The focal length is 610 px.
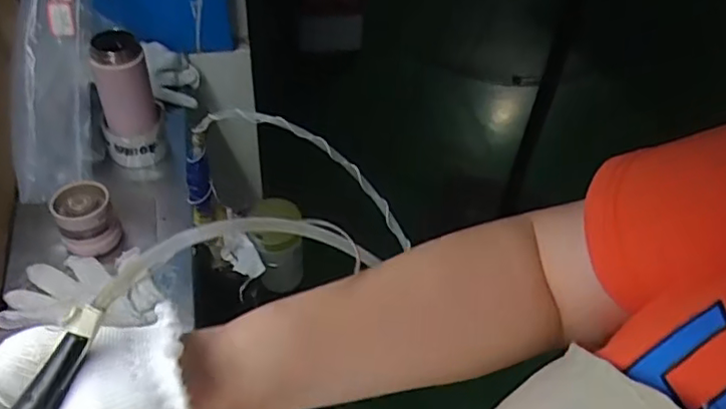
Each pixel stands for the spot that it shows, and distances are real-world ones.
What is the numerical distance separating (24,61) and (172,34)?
33.9 centimetres

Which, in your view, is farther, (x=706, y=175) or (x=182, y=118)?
(x=182, y=118)

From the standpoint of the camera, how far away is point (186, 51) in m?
1.044

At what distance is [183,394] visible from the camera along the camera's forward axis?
22.9cm

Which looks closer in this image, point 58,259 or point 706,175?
point 706,175

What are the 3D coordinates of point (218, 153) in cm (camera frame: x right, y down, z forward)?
(-28.0, -9.8, 118.3)

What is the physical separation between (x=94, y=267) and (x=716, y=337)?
2.239 ft

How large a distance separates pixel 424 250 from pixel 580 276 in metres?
0.086

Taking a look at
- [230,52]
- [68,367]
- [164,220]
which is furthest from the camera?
[230,52]

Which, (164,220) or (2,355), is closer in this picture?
(2,355)

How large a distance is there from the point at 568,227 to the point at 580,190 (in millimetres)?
2468

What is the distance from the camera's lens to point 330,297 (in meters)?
0.302

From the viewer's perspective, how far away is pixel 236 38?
1087 millimetres

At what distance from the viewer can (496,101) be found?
2091 mm

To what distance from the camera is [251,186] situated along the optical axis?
1.232 metres

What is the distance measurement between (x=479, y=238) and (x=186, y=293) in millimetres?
488

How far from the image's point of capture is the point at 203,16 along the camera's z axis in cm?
100.2

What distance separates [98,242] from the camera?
0.735m

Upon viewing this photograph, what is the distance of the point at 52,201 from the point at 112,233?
0.077 meters

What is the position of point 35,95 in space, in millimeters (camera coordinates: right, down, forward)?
(-395, -131, 735)

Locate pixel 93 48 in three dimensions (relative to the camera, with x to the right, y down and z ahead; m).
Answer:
(-0.326, -0.189, 0.739)

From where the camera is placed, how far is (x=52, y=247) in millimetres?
758

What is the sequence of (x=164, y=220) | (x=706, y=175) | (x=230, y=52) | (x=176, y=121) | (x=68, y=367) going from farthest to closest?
(x=230, y=52) → (x=176, y=121) → (x=164, y=220) → (x=706, y=175) → (x=68, y=367)
